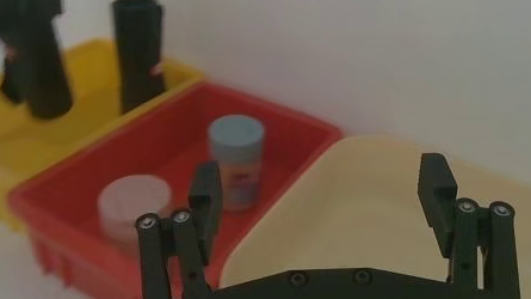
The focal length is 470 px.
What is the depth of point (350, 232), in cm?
43.3
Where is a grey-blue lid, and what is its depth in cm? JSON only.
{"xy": [236, 136], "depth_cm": 41.6}
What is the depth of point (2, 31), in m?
0.344
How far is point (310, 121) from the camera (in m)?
0.475
